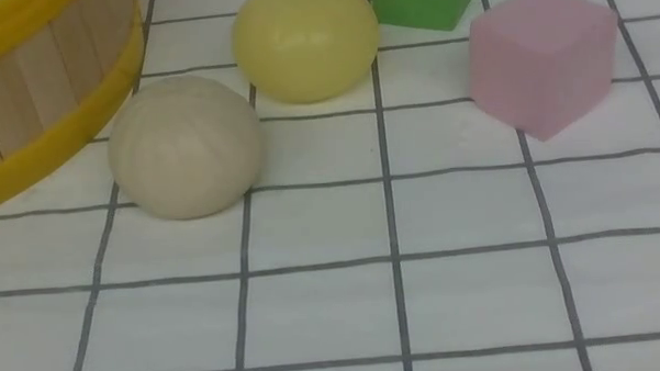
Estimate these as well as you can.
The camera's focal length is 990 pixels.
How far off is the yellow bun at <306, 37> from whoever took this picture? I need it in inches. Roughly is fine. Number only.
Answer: 14
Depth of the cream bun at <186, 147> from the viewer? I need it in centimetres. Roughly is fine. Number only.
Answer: 32
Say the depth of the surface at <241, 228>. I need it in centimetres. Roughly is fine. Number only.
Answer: 33
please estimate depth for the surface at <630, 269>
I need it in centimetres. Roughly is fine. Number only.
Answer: 30
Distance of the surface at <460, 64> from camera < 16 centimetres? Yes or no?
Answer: No.
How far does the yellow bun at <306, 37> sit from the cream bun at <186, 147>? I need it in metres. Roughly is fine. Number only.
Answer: 0.07
